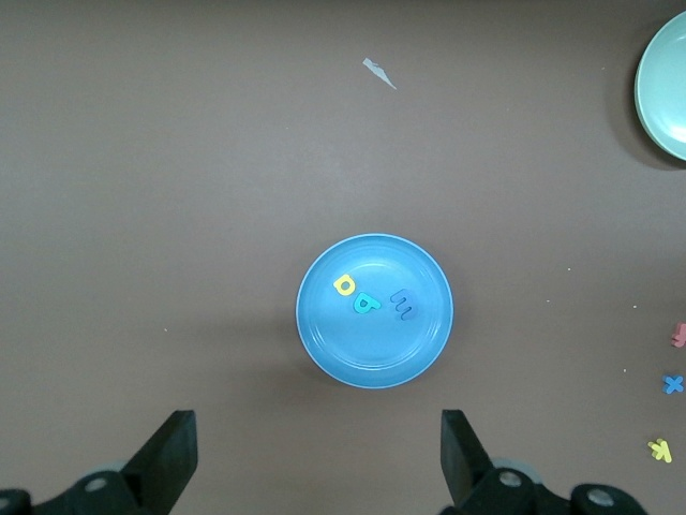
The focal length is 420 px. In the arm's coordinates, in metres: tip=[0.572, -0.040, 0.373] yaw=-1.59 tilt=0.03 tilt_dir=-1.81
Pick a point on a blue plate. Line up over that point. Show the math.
Blue plate: pixel (375, 359)
Spot straight below the gripper: (330, 283)
Gap right in the picture ≈ 0.057 m
Gap up in the picture ≈ -0.101 m
Picture right, in the arm's axes = (cos(yaw), sin(yaw)) = (cos(-1.59), sin(-1.59)) = (-0.019, -1.000)
Picture up, in the arm's axes = (-sin(yaw), cos(yaw)) = (1.000, -0.019)
Move = gap right * picture right + gap up * picture up = 0.057 * (-0.019, -1.000) + (-0.101) * (1.000, -0.019) = (-0.102, -0.055) m
New position = tip + move = (0.572, -0.040) + (-0.102, -0.055) = (0.470, -0.095) m
Distance to move = sqrt((-0.102)^2 + (-0.055)^2) = 0.116 m
Lined up to begin with (within 0.02 m)? 0.116 >= 0.02, so no
